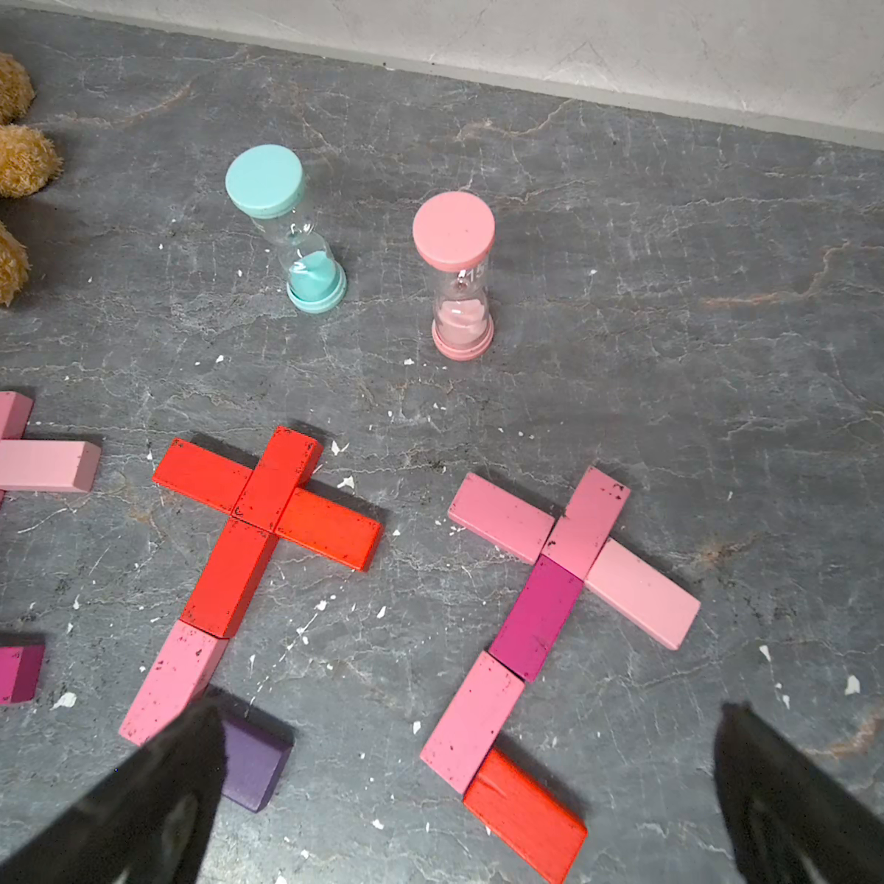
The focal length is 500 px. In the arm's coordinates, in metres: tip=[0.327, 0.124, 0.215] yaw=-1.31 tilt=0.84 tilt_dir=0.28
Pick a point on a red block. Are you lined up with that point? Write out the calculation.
Red block: pixel (521, 809)
Spot straight below the gripper: (488, 679)
Offset right in the image ≈ 0.017 m
Offset up in the image ≈ -0.056 m
Image right, in the arm's axes = (cos(yaw), sin(yaw)) = (cos(-1.31), sin(-1.31)) = (0.258, -0.966)
Image up, in the arm's axes = (-sin(yaw), cos(yaw)) = (0.966, 0.258)
Move = offset right * image right + offset up * image up = 0.017 * (0.258, -0.966) + (-0.056) * (0.966, 0.258) = (-0.050, -0.031) m
Goal = tip + move = (0.327, 0.124) + (-0.050, -0.031) = (0.277, 0.093) m
Length of the move = sqrt((-0.050)^2 + (-0.031)^2) = 0.059 m
Lined up (within 0.02 m)? 0.059 >= 0.02, so no
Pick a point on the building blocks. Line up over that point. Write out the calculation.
Building blocks: pixel (272, 488)
Spot straight below the gripper: (488, 679)
Offset right in the image ≈ -0.134 m
Offset up in the image ≈ 0.101 m
Image right, in the arm's axes = (cos(yaw), sin(yaw)) = (cos(-1.31), sin(-1.31)) = (0.258, -0.966)
Image up, in the arm's axes = (-sin(yaw), cos(yaw)) = (0.966, 0.258)
Move = offset right * image right + offset up * image up = -0.134 * (0.258, -0.966) + 0.101 * (0.966, 0.258) = (0.063, 0.156) m
Goal = tip + move = (0.327, 0.124) + (0.063, 0.156) = (0.390, 0.280) m
Length of the move = sqrt(0.063^2 + 0.156^2) = 0.168 m
Lined up already (within 0.02 m)? 0.168 >= 0.02, so no
